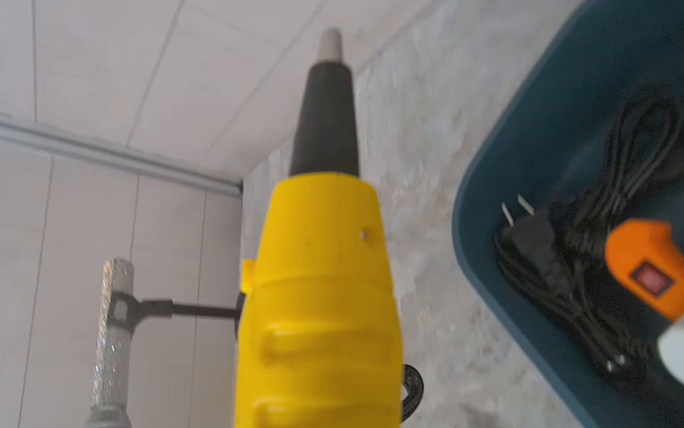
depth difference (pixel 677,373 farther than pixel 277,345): 116 mm.
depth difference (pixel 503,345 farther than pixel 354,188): 236 mm.
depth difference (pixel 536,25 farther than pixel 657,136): 98 mm.
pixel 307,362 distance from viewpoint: 68 mm.
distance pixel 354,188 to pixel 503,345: 278 mm.
